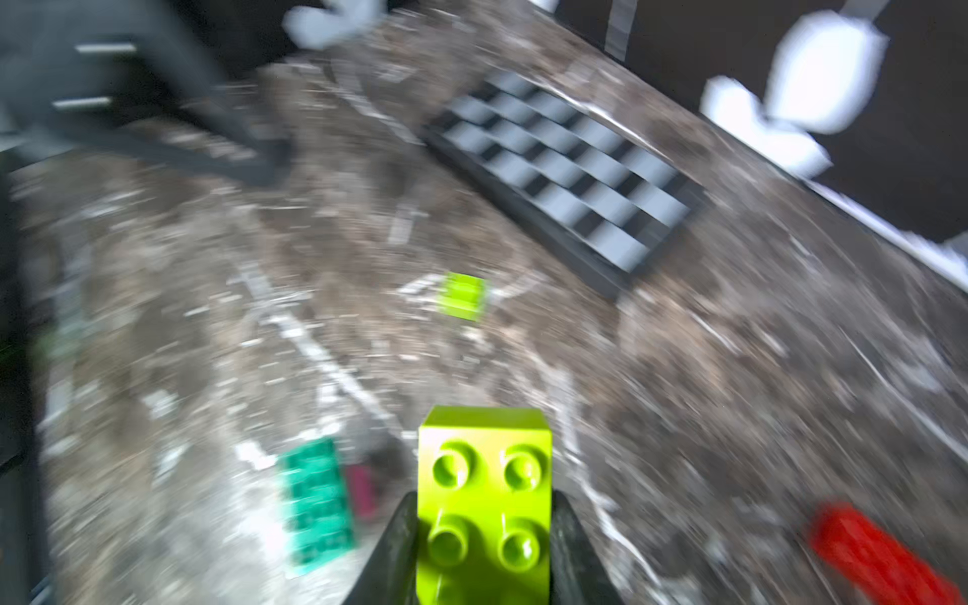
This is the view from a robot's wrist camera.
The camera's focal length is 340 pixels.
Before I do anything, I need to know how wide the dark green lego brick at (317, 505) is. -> It's about 0.035 m across.
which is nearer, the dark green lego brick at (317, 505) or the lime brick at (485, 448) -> Pretty sure it's the lime brick.
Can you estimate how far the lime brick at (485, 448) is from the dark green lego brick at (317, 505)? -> Approximately 0.168 m.
